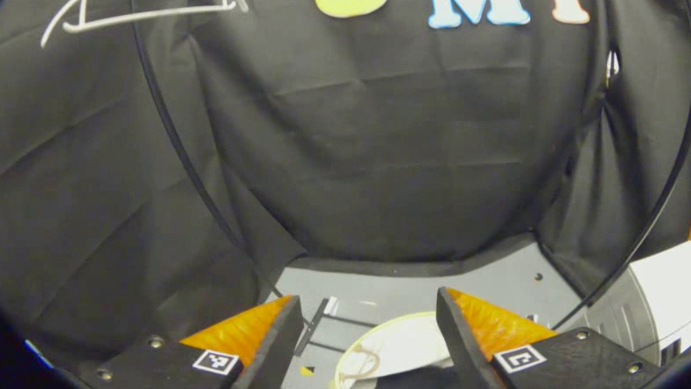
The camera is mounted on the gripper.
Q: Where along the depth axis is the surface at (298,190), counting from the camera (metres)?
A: about 1.136 metres
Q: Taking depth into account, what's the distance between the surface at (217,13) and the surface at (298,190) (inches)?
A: about 34.6 inches
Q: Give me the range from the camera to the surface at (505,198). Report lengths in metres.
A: about 0.937 metres
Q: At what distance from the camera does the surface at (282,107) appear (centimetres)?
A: about 94.0 centimetres
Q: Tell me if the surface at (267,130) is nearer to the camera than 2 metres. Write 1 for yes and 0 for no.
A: 1
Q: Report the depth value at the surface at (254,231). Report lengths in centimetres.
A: about 120.6 centimetres
